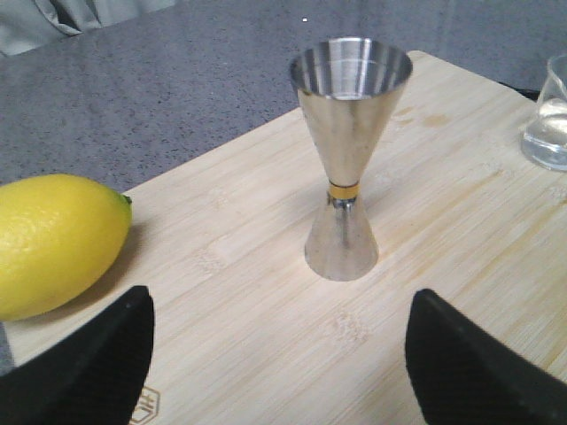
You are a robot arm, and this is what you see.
1. Should you shift left or right to be lined up with the lemon?
left
